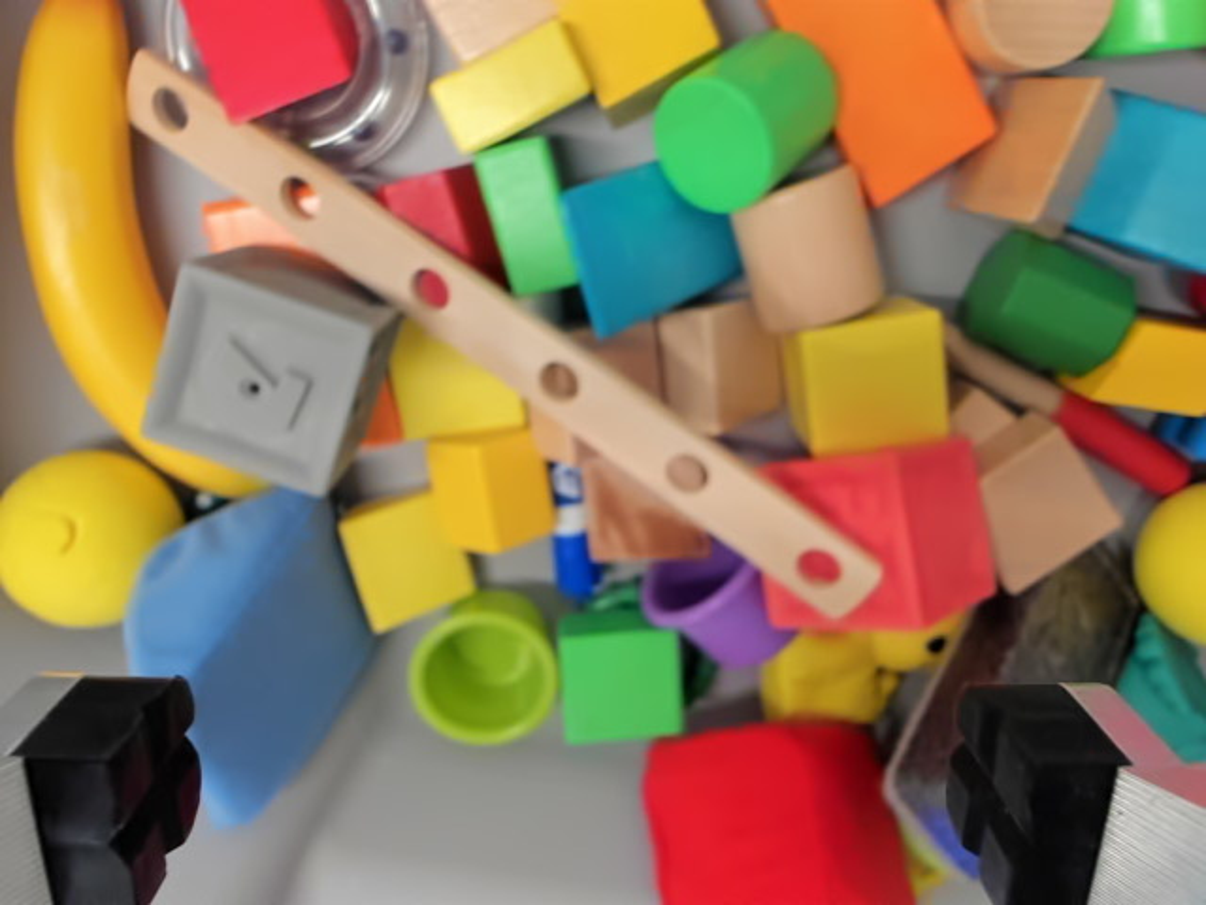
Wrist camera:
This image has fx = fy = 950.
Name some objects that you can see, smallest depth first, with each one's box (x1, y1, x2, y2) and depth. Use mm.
1. gray cube: [143, 247, 399, 496], 278 mm
2. green plastic cup: [654, 30, 839, 213], 282 mm
3. yellow block: [430, 21, 590, 155], 283 mm
4. red block: [183, 0, 358, 123], 284 mm
5. yellow block: [556, 0, 720, 121], 291 mm
6. red block: [763, 437, 997, 632], 293 mm
7. blue block: [563, 162, 741, 337], 301 mm
8. red block: [377, 166, 505, 285], 302 mm
9. blue block: [1070, 92, 1206, 272], 304 mm
10. blue block: [124, 490, 375, 826], 305 mm
11. orange block: [767, 0, 995, 207], 308 mm
12. yellow banana: [15, 0, 262, 498], 314 mm
13. yellow block: [782, 298, 950, 456], 315 mm
14. yellow block: [1061, 317, 1206, 417], 317 mm
15. purple cup: [643, 541, 797, 667], 324 mm
16. yellow block: [428, 430, 554, 554], 330 mm
17. yellow block: [390, 321, 528, 439], 335 mm
18. red block: [644, 722, 914, 905], 341 mm
19. yellow block: [339, 492, 477, 634], 354 mm
20. green plastic cup: [409, 590, 558, 745], 388 mm

